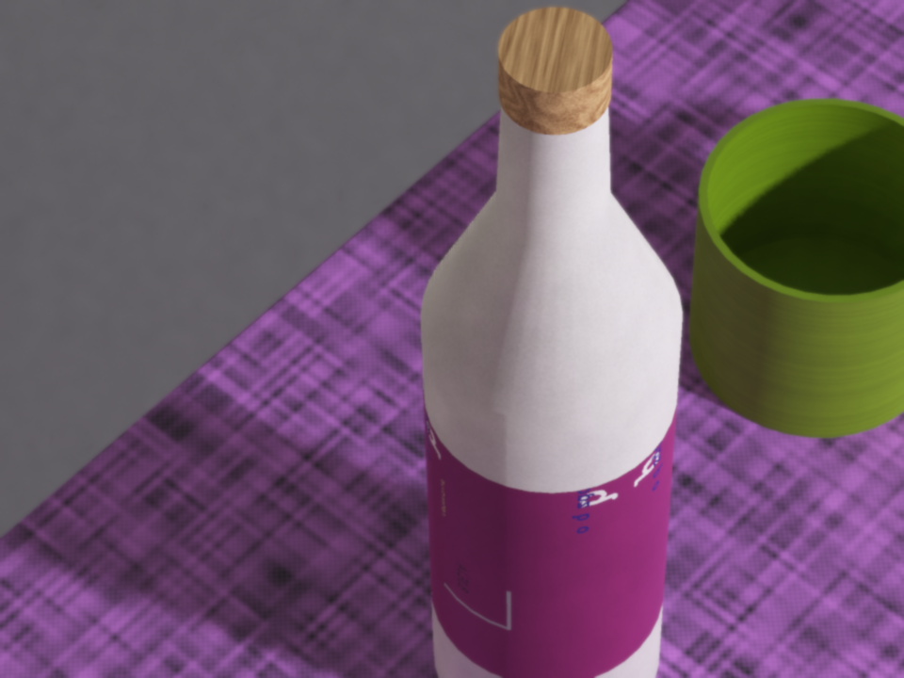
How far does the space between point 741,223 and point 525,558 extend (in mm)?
234

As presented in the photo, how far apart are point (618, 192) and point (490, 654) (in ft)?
0.79

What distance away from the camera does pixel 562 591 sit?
0.98m

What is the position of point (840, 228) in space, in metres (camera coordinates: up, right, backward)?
(0.040, 0.142, -1.174)

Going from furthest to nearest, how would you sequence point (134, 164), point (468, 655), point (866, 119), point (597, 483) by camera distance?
point (134, 164) > point (866, 119) > point (468, 655) > point (597, 483)

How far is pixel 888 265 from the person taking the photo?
1.17 m

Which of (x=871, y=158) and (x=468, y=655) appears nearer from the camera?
(x=468, y=655)

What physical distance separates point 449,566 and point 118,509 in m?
0.17

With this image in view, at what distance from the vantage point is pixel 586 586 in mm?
983

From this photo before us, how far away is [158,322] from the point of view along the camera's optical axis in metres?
2.25

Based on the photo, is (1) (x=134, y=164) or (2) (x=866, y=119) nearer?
(2) (x=866, y=119)

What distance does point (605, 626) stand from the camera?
1.01 m

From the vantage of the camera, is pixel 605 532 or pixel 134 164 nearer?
pixel 605 532

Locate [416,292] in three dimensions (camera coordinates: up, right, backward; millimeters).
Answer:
(17, -13, -1174)

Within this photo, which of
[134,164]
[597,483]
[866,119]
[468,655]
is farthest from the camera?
[134,164]

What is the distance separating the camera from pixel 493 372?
2.979 feet

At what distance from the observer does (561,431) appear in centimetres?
91.5

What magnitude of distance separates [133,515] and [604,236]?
0.29 m

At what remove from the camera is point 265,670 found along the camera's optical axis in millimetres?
1079

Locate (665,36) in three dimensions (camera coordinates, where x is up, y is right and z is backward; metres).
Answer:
(0.117, 0.083, -1.247)

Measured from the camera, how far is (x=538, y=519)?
0.95 metres

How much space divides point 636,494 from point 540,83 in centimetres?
17.0

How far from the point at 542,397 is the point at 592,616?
116 millimetres
